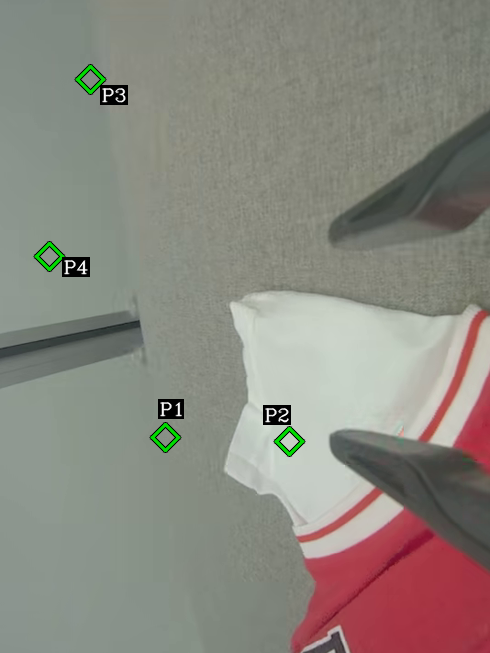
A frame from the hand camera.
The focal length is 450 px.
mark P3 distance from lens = 65.0 cm
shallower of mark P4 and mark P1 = mark P1
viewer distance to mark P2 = 21.1 cm
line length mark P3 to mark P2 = 62.9 cm
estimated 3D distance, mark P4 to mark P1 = 36.3 cm
